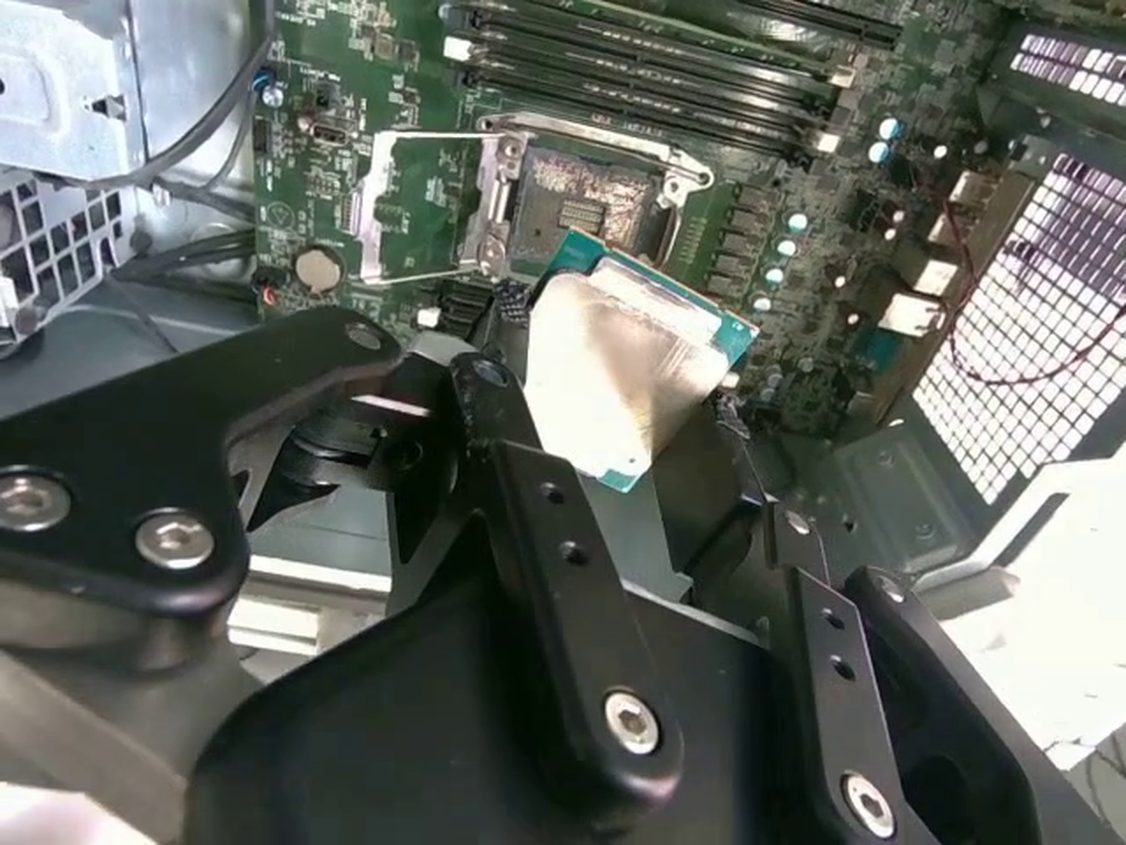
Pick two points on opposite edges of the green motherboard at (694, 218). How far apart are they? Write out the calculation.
True span: about 29.7 cm
Edge pixels: (259, 218), (935, 218)
Apparent span = 935 - 259 = 676 px
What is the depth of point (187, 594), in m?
0.06
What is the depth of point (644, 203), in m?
0.30
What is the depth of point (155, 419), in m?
0.07
